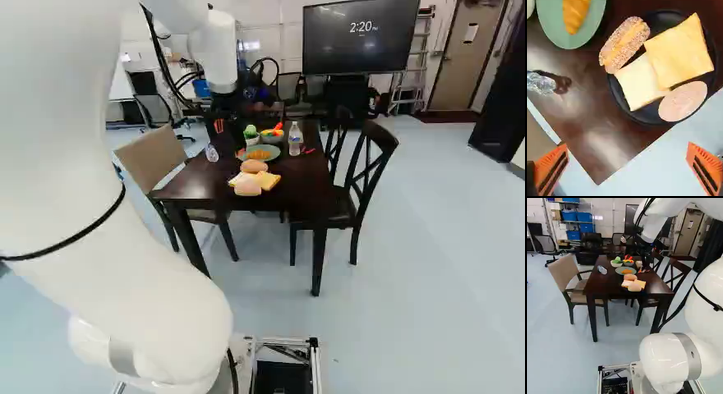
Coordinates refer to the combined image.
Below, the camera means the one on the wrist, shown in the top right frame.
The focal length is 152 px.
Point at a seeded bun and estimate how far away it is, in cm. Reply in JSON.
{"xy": [624, 44], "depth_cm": 31.6}
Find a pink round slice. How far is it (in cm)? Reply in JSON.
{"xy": [683, 102], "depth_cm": 29.5}
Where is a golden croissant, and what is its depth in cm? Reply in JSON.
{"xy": [576, 3], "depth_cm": 37.2}
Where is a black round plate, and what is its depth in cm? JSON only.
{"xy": [620, 95], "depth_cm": 40.6}
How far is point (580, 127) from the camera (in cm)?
51.6
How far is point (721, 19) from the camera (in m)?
0.292
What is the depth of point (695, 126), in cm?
107.5
